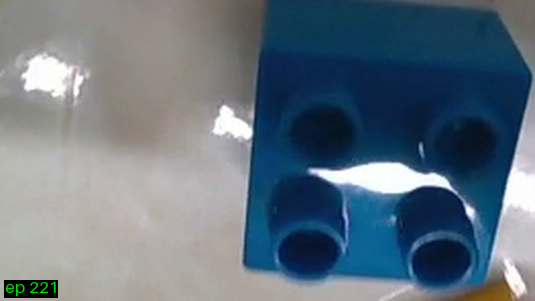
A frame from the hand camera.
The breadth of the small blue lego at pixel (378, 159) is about 0.030 meters.
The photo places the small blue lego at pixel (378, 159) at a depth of 0.094 meters.
